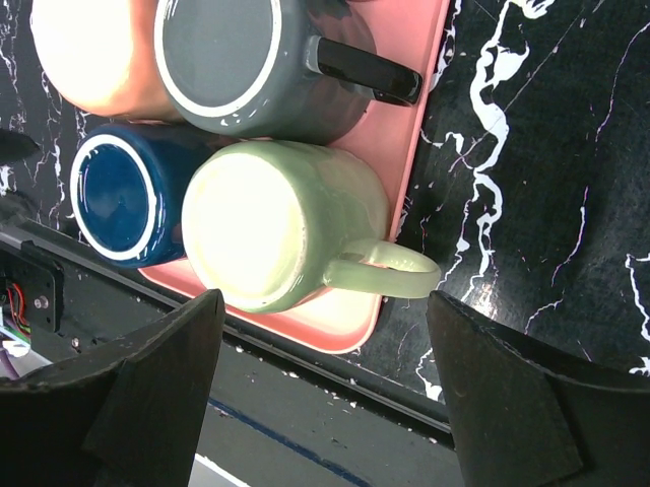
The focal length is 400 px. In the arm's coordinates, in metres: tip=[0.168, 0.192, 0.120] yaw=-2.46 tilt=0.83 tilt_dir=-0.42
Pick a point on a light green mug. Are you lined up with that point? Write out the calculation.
Light green mug: at (285, 218)
Where the gripper would land if lowered vertically: (360, 279)
Error right in the image ~ -0.025 m
Error up in the image ~ 0.029 m
Image right, in the arm's axes = (cos(yaw), sin(yaw)) = (cos(-2.46), sin(-2.46)) = (-0.777, -0.630)
Image up, in the arm's axes = (-sin(yaw), cos(yaw)) = (0.630, -0.777)
Move = error right * image right + error up * image up = -0.025 * (-0.777, -0.630) + 0.029 * (0.630, -0.777) = (0.038, -0.007) m
Target = tip + move = (0.168, 0.192) + (0.038, -0.007) = (0.206, 0.185) m
Distance to move = sqrt(0.038**2 + (-0.007)**2) = 0.039 m
Lined up (within 0.02 m)? 0.039 >= 0.02, so no
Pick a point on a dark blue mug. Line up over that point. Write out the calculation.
Dark blue mug: at (134, 169)
Where the gripper would land if lowered vertically: (360, 279)
Error right in the image ~ -0.121 m
Error up in the image ~ 0.053 m
Image right, in the arm's axes = (cos(yaw), sin(yaw)) = (cos(-2.46), sin(-2.46)) = (-0.777, -0.630)
Image up, in the arm's axes = (-sin(yaw), cos(yaw)) = (0.630, -0.777)
Move = error right * image right + error up * image up = -0.121 * (-0.777, -0.630) + 0.053 * (0.630, -0.777) = (0.127, 0.035) m
Target = tip + move = (0.168, 0.192) + (0.127, 0.035) = (0.295, 0.227) m
Distance to move = sqrt(0.127**2 + 0.035**2) = 0.132 m
Lined up to begin with (within 0.02 m)? 0.132 >= 0.02, so no
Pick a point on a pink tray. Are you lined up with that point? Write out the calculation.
Pink tray: at (335, 324)
Where the gripper would land if lowered vertically: (360, 279)
Error right in the image ~ -0.047 m
Error up in the image ~ -0.050 m
Image right, in the arm's axes = (cos(yaw), sin(yaw)) = (cos(-2.46), sin(-2.46)) = (-0.777, -0.630)
Image up, in the arm's axes = (-sin(yaw), cos(yaw)) = (0.630, -0.777)
Move = error right * image right + error up * image up = -0.047 * (-0.777, -0.630) + (-0.050) * (0.630, -0.777) = (0.005, 0.068) m
Target = tip + move = (0.168, 0.192) + (0.005, 0.068) = (0.173, 0.260) m
Distance to move = sqrt(0.005**2 + 0.068**2) = 0.068 m
Lined up (within 0.02 m)? 0.068 >= 0.02, so no
